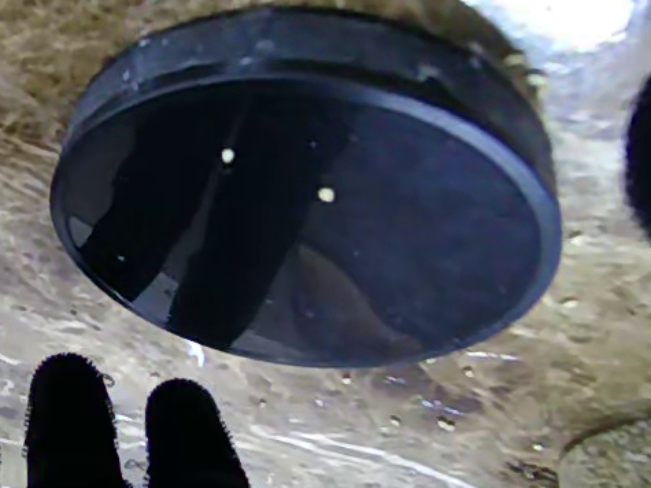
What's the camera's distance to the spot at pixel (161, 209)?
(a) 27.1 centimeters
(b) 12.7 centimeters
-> (b)
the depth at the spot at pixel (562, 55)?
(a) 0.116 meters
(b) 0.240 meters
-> (a)
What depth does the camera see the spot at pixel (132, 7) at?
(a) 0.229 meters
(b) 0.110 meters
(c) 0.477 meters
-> (b)
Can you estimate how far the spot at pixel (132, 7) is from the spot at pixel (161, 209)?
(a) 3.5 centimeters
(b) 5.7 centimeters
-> (a)
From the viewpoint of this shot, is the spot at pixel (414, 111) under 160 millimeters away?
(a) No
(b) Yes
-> (b)
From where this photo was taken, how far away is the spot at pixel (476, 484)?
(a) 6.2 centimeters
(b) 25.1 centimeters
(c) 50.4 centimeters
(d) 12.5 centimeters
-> (b)
